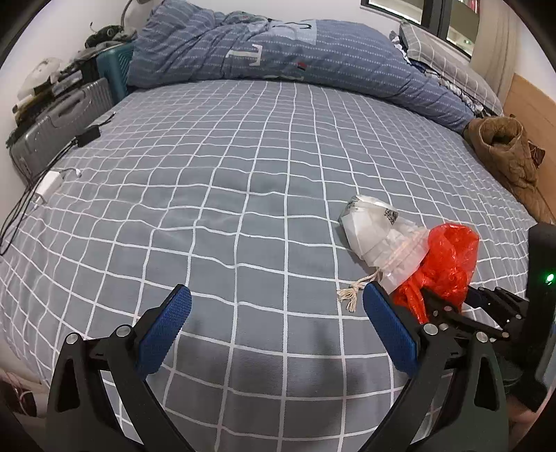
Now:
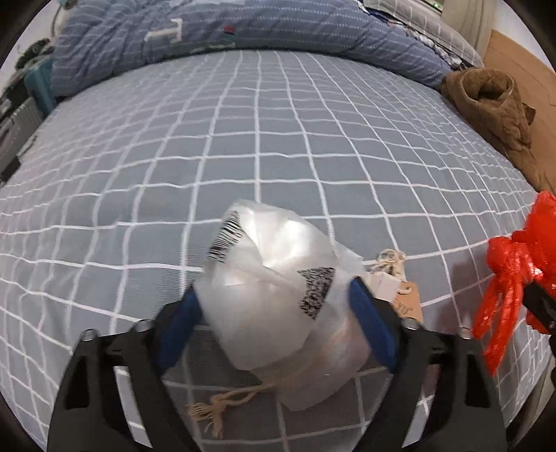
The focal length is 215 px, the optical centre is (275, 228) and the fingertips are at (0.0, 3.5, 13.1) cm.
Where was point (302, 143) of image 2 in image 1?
[375, 170]
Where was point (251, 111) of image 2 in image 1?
[337, 142]
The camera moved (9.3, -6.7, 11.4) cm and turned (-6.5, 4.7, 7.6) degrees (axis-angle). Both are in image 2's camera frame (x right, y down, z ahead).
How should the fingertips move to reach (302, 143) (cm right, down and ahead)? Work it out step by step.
Same point in image 1: (375, 170)
Lens distortion: too large to triangulate
Depth by eye ~ 20.1 cm
Right of the camera ~ 2.7 cm
Down from the camera ~ -8.5 cm
Offset = (right, down, depth) - fingertips = (2.7, -8.5, 20.1) - (0.0, 3.5, 13.1) = (2.7, -12.0, 7.0) cm
Would the fingertips close on that exact spot? no
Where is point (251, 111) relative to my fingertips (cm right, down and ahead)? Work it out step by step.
Same point in image 1: (337, 142)
Lens distortion: too large to triangulate
Depth by eye ~ 23.7 cm
Right of the camera ~ -3.1 cm
Down from the camera ~ -14.6 cm
Offset = (right, down, depth) - fingertips = (-3.1, -14.6, 23.7) - (0.0, 3.5, 13.1) = (-3.1, -18.1, 10.6) cm
Would the fingertips close on that exact spot? no
